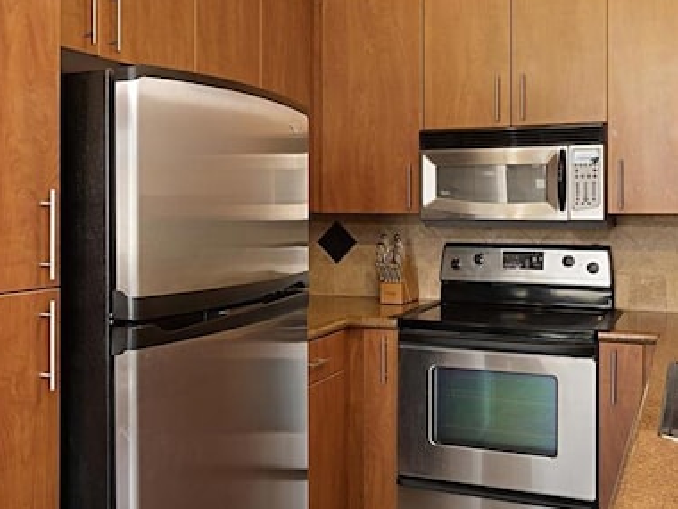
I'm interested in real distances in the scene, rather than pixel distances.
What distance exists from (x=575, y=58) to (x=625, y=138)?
35cm

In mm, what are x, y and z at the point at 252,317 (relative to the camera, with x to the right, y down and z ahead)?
(-212, 152, 2025)

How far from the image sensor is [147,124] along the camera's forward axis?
1.67 metres

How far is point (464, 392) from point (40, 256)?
1.73 m

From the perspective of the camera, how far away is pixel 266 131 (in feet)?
6.76

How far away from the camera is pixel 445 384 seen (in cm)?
297

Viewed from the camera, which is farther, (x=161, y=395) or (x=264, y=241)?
(x=264, y=241)

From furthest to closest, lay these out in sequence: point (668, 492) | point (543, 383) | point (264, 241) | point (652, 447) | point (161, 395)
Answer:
point (543, 383), point (264, 241), point (161, 395), point (652, 447), point (668, 492)

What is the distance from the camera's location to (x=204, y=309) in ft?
6.08

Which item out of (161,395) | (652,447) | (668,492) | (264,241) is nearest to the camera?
(668,492)

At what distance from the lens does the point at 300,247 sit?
2304 mm

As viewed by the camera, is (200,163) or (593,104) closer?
(200,163)

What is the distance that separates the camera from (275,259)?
213cm

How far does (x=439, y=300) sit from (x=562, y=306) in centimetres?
53

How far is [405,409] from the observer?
119 inches

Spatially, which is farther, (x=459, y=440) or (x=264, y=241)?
(x=459, y=440)

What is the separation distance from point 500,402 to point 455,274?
0.75 metres

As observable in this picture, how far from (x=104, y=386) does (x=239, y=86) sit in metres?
0.76

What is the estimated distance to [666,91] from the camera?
9.36 feet

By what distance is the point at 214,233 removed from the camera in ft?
6.13

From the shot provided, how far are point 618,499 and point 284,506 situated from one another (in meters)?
1.19

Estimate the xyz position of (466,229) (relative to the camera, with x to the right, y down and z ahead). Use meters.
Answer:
(0.55, -0.11, 3.51)

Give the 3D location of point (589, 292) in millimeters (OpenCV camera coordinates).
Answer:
(1003, 149, 3229)
